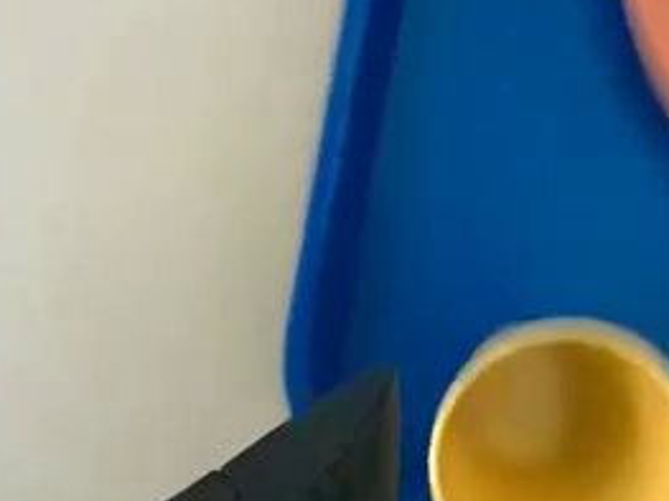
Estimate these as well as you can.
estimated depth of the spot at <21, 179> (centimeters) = 37.6
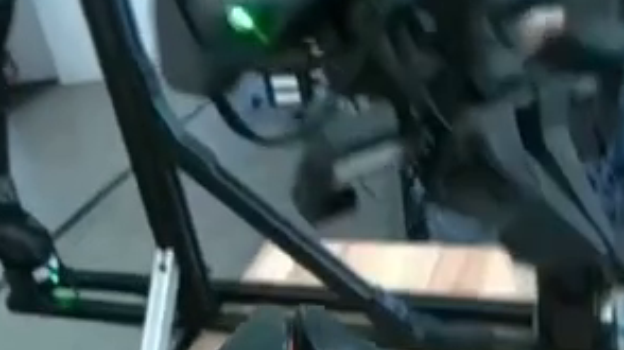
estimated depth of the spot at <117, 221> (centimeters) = 292.4
